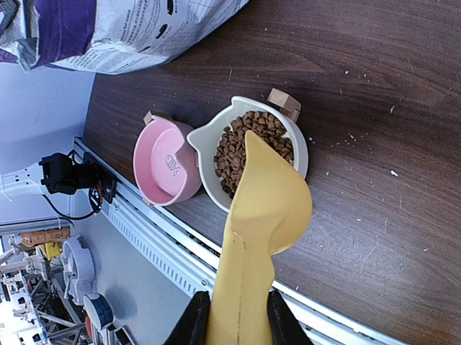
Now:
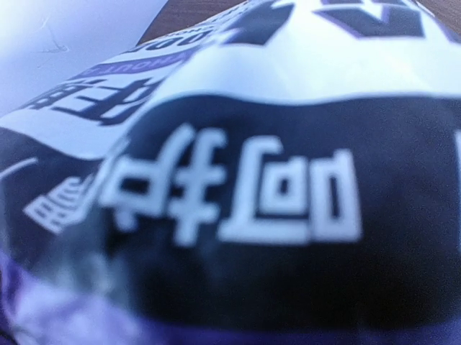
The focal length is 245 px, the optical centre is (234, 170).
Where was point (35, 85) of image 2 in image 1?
[34, 94]
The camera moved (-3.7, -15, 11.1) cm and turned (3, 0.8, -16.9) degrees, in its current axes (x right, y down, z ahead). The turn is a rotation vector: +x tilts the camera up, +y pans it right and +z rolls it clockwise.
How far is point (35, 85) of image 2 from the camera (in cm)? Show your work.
In image 1: (34, 94)
Lens distortion: too large to triangulate
Depth ≈ 39.9 cm
